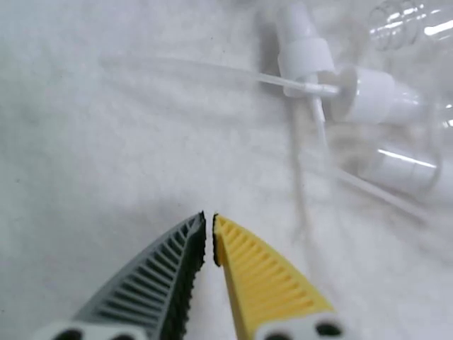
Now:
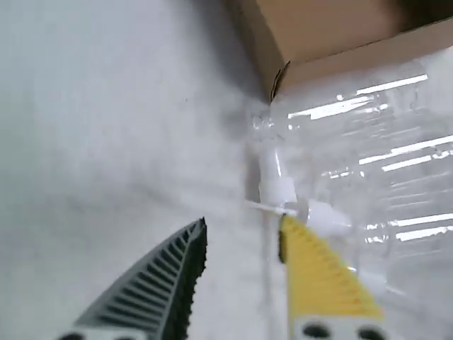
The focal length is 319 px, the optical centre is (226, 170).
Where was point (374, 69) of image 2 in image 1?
out of view
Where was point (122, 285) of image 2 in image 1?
on the gripper
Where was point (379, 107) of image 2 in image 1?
out of view
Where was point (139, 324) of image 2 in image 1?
on the gripper
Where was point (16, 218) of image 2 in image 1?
out of view
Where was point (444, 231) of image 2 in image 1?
out of view
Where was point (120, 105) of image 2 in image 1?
out of view
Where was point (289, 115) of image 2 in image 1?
out of view
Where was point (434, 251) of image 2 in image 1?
out of view
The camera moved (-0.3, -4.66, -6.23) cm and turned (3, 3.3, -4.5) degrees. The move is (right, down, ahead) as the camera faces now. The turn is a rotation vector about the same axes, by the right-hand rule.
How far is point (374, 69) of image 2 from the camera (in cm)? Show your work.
In image 1: out of view, so can't triangulate
Depth by eye ~ 22.8 cm
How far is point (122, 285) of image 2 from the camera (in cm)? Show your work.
In image 1: it moves with the camera, so can't triangulate
Depth by eye ~ 9.3 cm
